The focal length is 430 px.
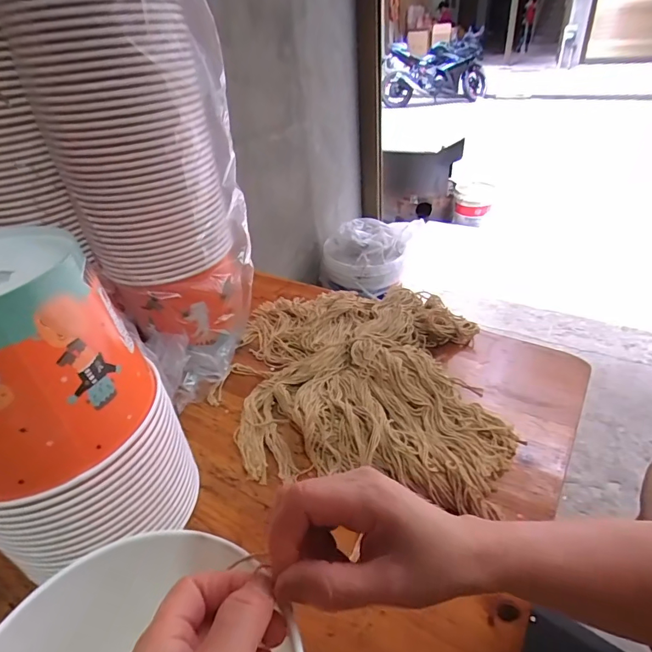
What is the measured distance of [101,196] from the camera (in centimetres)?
46.1

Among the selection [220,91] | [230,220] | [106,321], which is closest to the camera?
[106,321]

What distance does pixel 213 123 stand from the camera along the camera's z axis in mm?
494

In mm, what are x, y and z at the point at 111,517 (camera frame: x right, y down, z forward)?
(-163, 145, 326)

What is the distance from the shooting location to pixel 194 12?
17.19 inches

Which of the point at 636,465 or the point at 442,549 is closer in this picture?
the point at 442,549

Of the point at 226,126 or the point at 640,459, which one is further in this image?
the point at 640,459

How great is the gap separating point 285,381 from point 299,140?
3.448ft

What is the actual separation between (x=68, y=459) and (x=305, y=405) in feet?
0.73

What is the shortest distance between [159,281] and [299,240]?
1089 mm

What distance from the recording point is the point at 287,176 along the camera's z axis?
1.40 metres

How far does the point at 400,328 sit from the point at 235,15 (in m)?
1.01

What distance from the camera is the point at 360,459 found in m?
0.41

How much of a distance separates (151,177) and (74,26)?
0.14 meters

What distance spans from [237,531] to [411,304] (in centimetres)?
35.3

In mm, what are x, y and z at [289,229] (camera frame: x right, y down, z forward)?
(-129, -342, 1522)

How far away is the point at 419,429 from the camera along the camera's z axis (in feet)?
1.43

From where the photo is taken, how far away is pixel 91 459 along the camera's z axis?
0.30m

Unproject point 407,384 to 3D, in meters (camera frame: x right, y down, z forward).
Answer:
(0.088, 0.063, 0.464)

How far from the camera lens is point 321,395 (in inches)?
18.40

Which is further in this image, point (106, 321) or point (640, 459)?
point (640, 459)

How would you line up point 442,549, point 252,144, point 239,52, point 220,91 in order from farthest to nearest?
point 252,144
point 239,52
point 220,91
point 442,549

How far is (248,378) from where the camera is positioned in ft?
1.82
